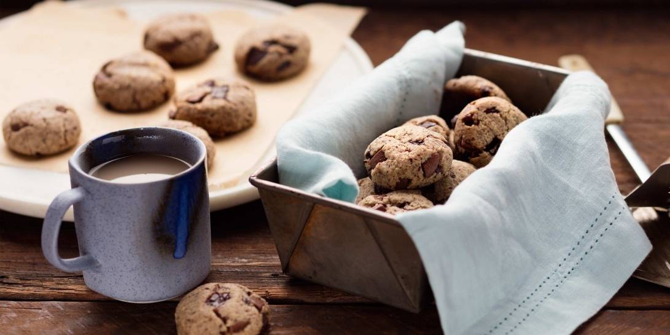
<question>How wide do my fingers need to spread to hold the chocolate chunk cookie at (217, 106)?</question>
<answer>My estimate is 6 cm.</answer>
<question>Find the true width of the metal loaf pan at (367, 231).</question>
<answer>Around 12 cm across.</answer>
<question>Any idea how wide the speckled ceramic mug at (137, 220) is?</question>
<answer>Close to 9 cm.</answer>
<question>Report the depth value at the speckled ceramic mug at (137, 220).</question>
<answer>Looks like 63 cm.</answer>
